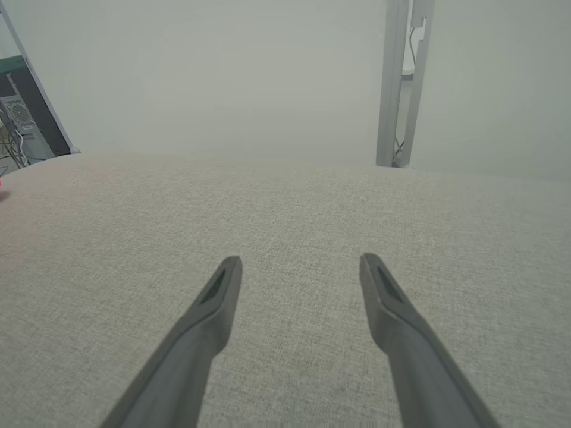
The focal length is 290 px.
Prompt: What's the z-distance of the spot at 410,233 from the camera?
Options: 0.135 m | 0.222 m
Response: 0.222 m

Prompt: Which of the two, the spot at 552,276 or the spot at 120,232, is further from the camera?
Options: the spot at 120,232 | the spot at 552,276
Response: the spot at 120,232

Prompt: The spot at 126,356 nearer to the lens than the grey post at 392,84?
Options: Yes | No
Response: Yes

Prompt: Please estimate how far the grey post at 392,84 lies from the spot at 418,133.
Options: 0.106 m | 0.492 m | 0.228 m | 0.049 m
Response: 0.106 m

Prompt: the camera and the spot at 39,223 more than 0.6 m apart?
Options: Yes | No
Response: No

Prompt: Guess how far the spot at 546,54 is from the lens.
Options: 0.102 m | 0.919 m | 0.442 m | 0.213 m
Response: 0.442 m

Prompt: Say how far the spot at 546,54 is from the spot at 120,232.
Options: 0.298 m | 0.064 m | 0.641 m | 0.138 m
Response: 0.641 m

